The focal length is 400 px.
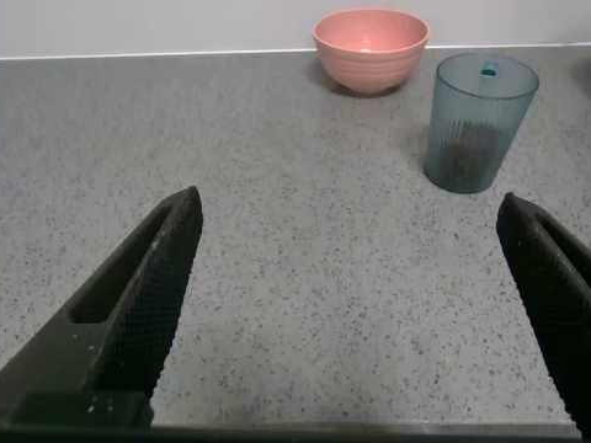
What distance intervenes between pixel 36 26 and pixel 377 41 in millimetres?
534

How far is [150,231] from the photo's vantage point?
0.098 m

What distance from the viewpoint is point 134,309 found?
0.263 ft

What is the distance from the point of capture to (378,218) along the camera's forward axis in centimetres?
36.9

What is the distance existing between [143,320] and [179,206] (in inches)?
1.32

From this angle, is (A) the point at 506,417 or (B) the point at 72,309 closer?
(B) the point at 72,309

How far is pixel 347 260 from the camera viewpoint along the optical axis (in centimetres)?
33.7

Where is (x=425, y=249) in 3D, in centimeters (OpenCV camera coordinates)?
(11.3, 2.4, 33.9)

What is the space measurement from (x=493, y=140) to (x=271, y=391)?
0.271 m

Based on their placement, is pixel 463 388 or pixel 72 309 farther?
pixel 463 388

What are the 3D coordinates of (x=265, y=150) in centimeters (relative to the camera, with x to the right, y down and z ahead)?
(-3.3, -8.0, 45.2)

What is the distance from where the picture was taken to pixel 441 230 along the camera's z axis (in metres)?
0.353

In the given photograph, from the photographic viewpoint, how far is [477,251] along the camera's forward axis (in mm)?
335

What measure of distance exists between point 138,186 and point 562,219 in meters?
0.416

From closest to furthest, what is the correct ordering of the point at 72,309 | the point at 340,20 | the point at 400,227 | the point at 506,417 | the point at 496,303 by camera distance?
the point at 72,309, the point at 506,417, the point at 496,303, the point at 400,227, the point at 340,20

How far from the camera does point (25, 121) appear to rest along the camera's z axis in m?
0.531

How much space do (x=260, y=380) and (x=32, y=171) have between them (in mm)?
361

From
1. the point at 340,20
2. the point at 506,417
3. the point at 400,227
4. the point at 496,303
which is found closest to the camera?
the point at 506,417

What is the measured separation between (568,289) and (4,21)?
82.5cm

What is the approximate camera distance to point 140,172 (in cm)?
43.7

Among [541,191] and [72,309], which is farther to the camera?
[541,191]

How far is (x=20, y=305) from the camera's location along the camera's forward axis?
0.324 m

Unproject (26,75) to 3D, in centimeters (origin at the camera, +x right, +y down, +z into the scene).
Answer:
(-41.5, -22.6, 62.8)
